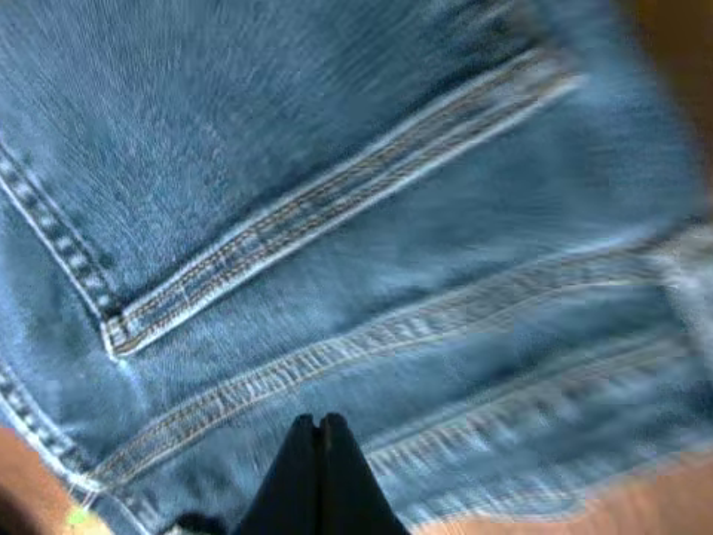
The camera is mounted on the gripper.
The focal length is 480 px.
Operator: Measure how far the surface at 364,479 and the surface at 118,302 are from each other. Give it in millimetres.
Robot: about 119 millimetres
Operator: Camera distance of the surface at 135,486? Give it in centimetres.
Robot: about 18.2 centimetres
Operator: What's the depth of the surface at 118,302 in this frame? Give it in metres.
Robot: about 0.154 metres
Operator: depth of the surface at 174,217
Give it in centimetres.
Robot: about 13.9 centimetres
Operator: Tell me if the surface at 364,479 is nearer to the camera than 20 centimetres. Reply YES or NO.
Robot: YES
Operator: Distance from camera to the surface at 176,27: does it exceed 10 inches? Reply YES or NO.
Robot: NO
